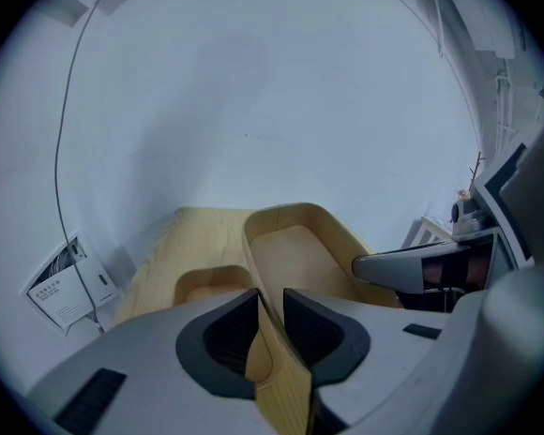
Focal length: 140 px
The point at (x=205, y=172) to the point at (x=276, y=127), how far? Give it in centimetres. Use a full sentence.

Measured in 3D, the distance from the point at (x=205, y=172) to the point at (x=276, y=127) is 25 cm.

What's the camera's distance to the held container @ (x=300, y=249)? Give it in centimetres. Use a full sentence.

The z-distance from the camera to the held container @ (x=300, y=249) is 17 cm.

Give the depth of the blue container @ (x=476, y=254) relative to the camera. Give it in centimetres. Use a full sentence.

I can't answer that: there isn't a blue container in the photo.

